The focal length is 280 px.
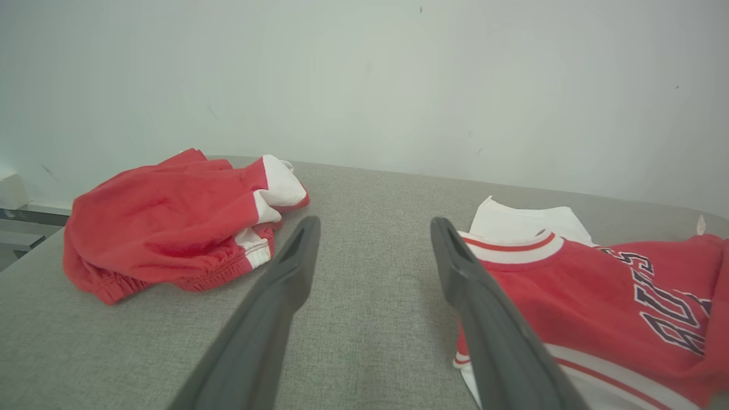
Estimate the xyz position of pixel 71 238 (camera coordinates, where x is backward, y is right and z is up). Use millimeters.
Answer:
(-214, -240, -19)

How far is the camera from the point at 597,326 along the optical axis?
0.159m

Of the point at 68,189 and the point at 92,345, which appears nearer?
the point at 92,345

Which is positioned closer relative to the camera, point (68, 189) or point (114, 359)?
point (114, 359)

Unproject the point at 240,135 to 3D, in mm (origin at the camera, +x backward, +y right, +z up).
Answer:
(-593, -268, 174)

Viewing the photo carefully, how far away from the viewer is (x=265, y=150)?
60.8cm

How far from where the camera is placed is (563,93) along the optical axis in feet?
1.798

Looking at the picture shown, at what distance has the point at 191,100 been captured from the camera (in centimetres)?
55.7

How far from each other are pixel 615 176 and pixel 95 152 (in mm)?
1219

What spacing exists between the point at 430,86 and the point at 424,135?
97 millimetres

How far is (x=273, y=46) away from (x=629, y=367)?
0.633m

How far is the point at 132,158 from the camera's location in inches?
24.34

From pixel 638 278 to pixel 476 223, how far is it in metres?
0.147

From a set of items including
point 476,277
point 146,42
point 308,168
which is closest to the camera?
point 476,277

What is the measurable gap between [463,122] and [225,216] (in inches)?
20.52

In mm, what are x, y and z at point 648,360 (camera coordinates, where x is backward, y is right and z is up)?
(-151, 165, -85)

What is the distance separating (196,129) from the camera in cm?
58.7

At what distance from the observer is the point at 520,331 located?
0.209 feet

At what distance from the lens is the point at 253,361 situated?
2.40 inches

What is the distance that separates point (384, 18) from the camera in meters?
0.489

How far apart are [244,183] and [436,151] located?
0.437m

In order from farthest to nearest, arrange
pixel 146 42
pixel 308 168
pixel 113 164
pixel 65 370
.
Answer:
pixel 113 164 → pixel 146 42 → pixel 308 168 → pixel 65 370

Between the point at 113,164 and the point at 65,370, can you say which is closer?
the point at 65,370
